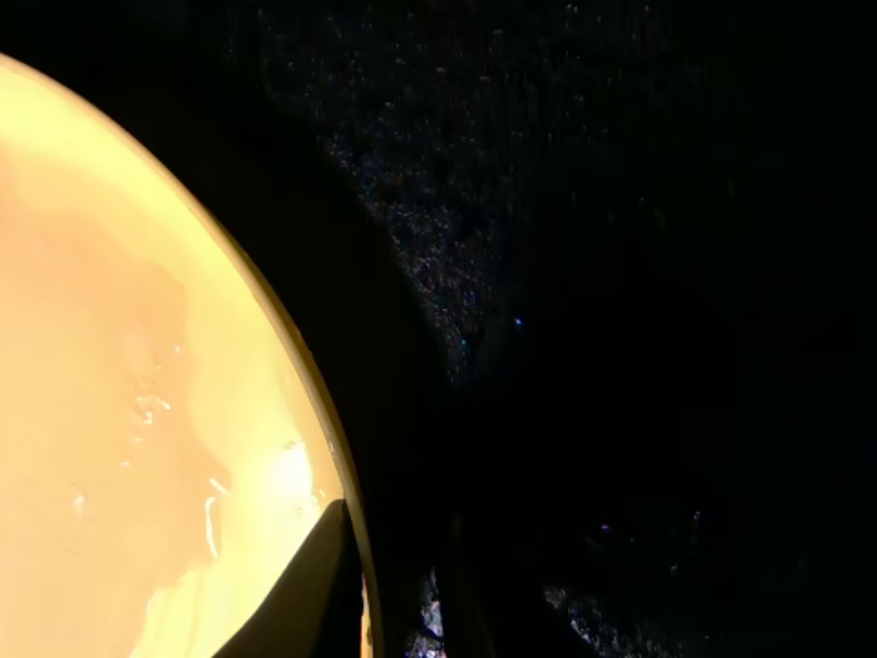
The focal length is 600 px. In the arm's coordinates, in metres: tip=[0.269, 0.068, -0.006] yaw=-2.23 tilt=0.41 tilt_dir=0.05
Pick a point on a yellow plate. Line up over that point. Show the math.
Yellow plate: pixel (22, 366)
Going straight down, the gripper lands at: (393, 526)
Error right in the image ≈ -0.081 m
Error up in the image ≈ 0.022 m
Image right, in the arm's axes = (cos(yaw), sin(yaw)) = (cos(-2.23), sin(-2.23)) = (-0.612, -0.790)
Image up, in the arm's axes = (-sin(yaw), cos(yaw)) = (0.790, -0.612)
Move = error right · image right + error up · image up = -0.081 · (-0.612, -0.790) + 0.022 · (0.790, -0.612) = (0.067, 0.051) m
Goal = tip + move = (0.269, 0.068) + (0.067, 0.051) = (0.336, 0.119) m
Distance to move = √(0.067² + 0.051²) = 0.084 m
Lined up before the move (within 0.02 m)? 0.084 ≥ 0.02, so no
